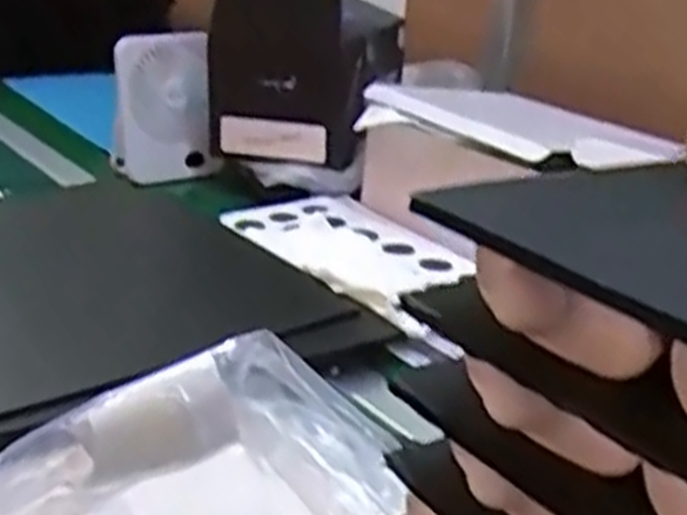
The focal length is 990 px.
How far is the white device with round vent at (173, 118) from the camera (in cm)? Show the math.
Edges: (167, 33), (167, 182)
Physical size: about 16.2 cm
Apparent size = 182 - 33 = 149 px
Distance from the camera = focal length * physical size / apparent size = 990 * 16.2 / 149 = 107.6 cm
